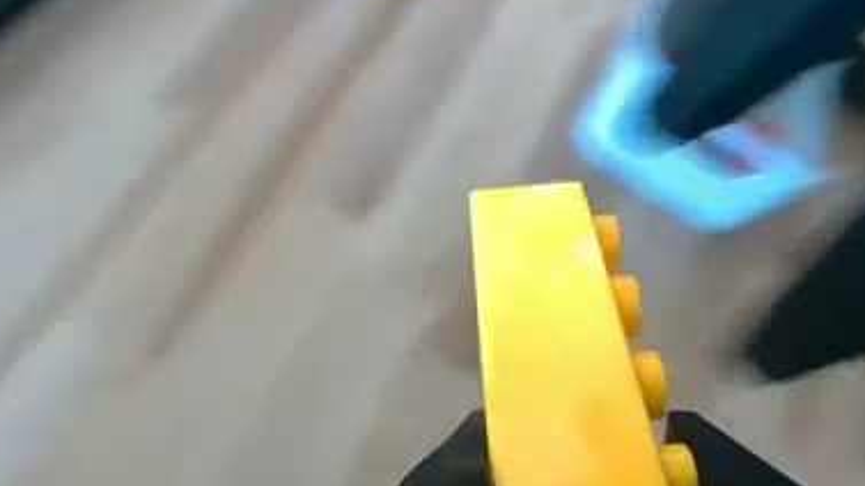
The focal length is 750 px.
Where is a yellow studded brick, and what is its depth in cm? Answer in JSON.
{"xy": [560, 363], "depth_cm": 9.9}
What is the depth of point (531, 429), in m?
0.091
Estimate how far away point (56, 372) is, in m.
0.295
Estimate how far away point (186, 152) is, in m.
0.354
